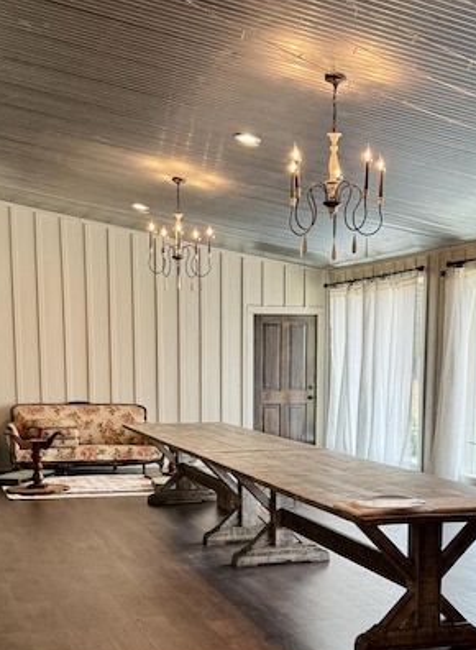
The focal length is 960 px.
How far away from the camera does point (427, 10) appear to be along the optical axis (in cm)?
414

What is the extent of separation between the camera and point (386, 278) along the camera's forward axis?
1030cm

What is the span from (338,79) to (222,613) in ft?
9.09

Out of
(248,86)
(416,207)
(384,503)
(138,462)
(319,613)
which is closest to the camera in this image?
(384,503)

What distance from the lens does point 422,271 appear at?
378 inches

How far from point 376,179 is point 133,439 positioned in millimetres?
4731

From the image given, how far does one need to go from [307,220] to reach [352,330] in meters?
2.37

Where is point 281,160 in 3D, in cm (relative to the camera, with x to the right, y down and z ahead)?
(32, -117, 720)

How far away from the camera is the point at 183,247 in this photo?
1121 centimetres

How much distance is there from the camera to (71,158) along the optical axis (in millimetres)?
8394

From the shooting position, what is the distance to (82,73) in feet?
19.7

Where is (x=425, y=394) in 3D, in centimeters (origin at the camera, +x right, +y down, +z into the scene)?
(184, 68, 936)

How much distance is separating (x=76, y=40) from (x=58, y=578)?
116 inches

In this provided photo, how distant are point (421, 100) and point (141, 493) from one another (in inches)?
191

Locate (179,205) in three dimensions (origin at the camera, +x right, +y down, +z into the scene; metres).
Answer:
(-0.53, -1.09, 9.39)

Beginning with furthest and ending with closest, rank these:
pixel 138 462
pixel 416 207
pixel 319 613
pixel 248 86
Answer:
pixel 138 462, pixel 416 207, pixel 248 86, pixel 319 613

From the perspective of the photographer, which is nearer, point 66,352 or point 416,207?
point 416,207

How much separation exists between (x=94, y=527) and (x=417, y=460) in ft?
13.3

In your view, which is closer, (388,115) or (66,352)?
(388,115)

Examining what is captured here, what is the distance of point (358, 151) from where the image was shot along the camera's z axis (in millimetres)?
6605

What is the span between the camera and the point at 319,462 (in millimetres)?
5483

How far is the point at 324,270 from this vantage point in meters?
12.0

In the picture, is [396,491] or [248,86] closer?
[396,491]
